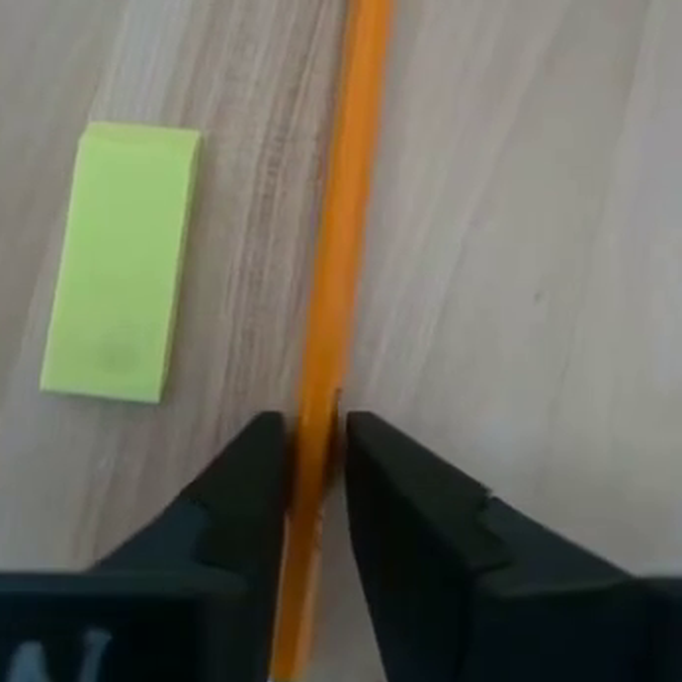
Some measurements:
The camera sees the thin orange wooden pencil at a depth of 0.101 m.
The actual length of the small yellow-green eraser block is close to 0.044 m.
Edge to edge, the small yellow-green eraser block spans 0.019 m.
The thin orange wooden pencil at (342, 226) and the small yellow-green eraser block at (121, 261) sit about 0.035 m from each other.
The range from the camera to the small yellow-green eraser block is 0.100 m.
